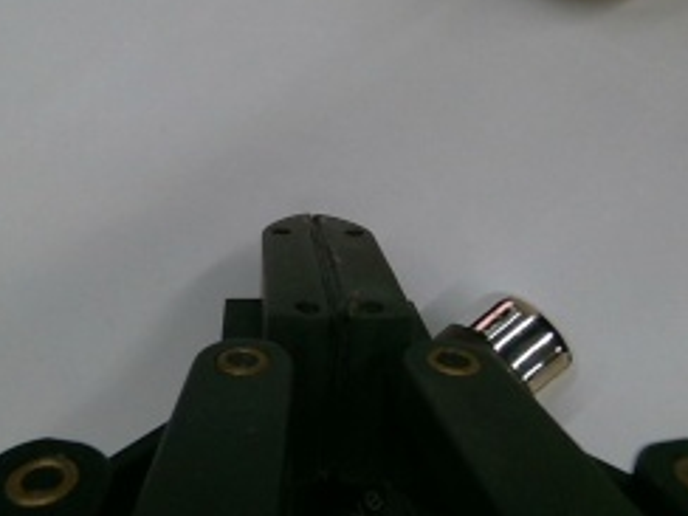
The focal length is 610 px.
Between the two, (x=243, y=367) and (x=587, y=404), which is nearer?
(x=243, y=367)

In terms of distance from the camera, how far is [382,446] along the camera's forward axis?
79mm

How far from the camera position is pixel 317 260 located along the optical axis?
9.3 centimetres

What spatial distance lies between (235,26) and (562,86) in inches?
2.79

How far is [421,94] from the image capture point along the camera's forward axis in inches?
5.16

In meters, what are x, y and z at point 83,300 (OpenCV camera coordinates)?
(-0.050, 0.008, 0.111)

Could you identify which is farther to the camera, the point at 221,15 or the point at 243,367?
the point at 221,15

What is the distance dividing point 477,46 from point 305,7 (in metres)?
0.039

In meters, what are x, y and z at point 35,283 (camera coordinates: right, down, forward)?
(-0.060, 0.005, 0.112)

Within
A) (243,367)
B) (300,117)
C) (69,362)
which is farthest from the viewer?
(300,117)

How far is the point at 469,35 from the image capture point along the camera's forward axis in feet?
0.450

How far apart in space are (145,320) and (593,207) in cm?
8.8

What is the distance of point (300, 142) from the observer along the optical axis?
12.5 centimetres

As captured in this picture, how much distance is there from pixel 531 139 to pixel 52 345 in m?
0.102

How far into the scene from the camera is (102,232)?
0.116 meters

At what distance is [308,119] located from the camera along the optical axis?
128 mm

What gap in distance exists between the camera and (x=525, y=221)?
0.122 meters

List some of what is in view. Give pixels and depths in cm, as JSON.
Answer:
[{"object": "small shiny metal cylinder", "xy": [523, 342], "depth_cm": 10.8}]
